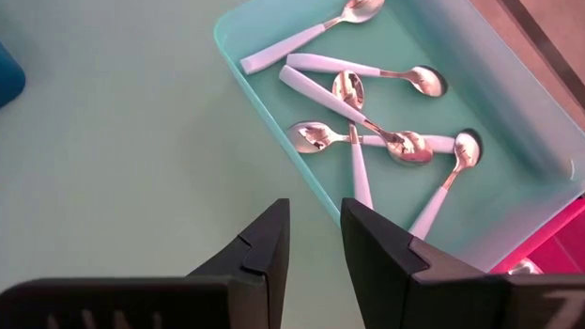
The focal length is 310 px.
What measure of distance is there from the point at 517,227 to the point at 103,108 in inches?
14.02

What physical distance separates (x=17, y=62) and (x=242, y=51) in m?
0.21

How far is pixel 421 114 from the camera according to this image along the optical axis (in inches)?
11.32

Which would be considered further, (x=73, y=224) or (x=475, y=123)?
(x=475, y=123)

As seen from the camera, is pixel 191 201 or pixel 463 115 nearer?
pixel 191 201

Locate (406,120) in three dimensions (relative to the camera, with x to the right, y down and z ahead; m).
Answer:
(0.106, -0.041, 0.285)

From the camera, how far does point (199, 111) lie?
278 mm

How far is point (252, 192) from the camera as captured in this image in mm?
267

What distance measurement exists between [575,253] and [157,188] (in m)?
0.35

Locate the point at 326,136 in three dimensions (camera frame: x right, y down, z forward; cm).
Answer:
(2.9, -2.4, 26.6)

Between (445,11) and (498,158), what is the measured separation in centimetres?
14.0

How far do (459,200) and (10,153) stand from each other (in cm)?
39.4

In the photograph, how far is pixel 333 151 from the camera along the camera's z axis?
0.903ft

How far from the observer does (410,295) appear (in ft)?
0.20

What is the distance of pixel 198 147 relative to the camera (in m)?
0.27

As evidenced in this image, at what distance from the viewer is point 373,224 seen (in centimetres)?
8.4

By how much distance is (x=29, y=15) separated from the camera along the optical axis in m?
0.29

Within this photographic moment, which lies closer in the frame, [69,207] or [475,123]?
[69,207]

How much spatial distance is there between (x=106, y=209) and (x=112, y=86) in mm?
111

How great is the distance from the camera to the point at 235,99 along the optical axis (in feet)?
0.93

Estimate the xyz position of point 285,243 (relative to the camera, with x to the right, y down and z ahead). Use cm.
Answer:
(-0.2, 2.2, 8.4)
